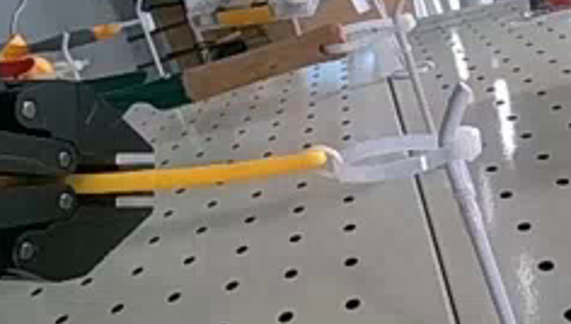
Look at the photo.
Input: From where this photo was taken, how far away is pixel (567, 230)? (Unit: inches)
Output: 8.3 in
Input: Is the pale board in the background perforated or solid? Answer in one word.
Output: Perforated
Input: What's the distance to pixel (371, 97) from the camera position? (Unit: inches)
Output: 17.0 in
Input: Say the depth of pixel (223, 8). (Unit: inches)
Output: 16.9 in
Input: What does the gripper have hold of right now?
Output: It is holding a thin yellow handle with a white loop at its end.
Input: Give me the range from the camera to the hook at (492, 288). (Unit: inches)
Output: 5.5 in
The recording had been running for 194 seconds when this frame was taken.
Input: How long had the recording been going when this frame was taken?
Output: 194 seconds
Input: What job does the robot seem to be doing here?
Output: It seems to be hanging an item on a pegboard hook or taking it off.
